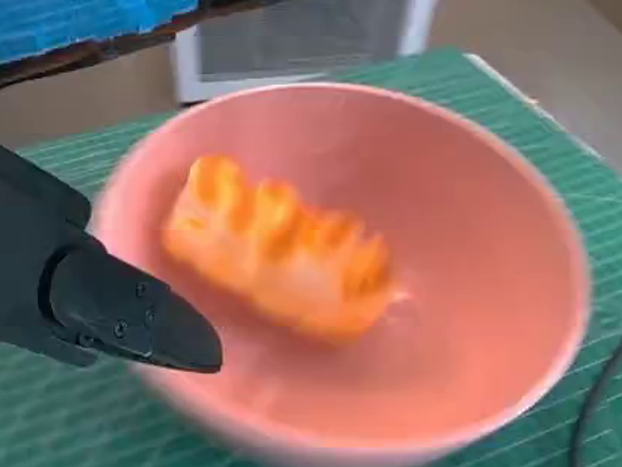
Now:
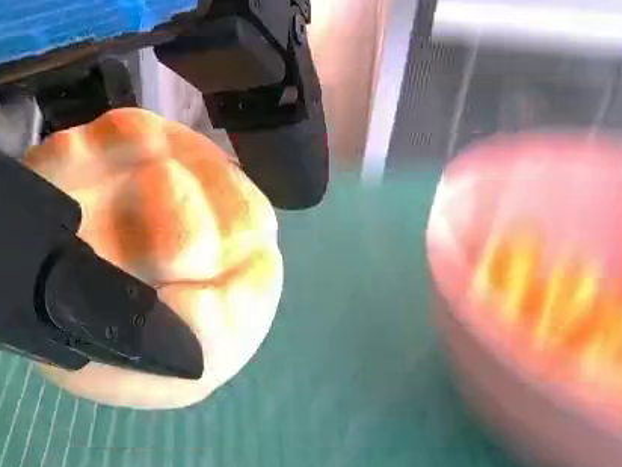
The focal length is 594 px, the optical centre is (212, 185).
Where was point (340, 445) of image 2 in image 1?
[88, 457]
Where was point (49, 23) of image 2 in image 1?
on the gripper
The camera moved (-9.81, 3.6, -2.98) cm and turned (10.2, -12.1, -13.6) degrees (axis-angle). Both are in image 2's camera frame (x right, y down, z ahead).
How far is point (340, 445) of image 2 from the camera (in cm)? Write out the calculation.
In image 1: (88, 457)
Lens distortion: small
Corrected for the turn = (88, 457) rotated by (-10.2, 12.1, 13.6) degrees = (132, 559)
Disparity in x = 132 - 340 = -208 px
Pixels from centre = 132 - 212 = -80 px
Depth = (focal length * move right - pixels from centre * move ahead) / disparity = (594 * (-9.81) - (-80) * (-2.98)) / (-208) = (-5827.14 - 238.4) / (-208) = -6065.54 / (-208) = 29.2 cm
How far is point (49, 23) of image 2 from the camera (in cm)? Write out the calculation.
In image 1: it moves with the camera, so can't triangulate
Depth by eye ~ 6.4 cm
